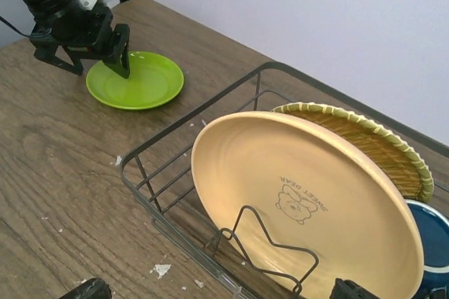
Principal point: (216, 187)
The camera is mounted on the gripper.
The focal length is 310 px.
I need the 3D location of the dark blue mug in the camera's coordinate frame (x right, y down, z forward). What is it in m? (0.187, 0.047, 0.255)
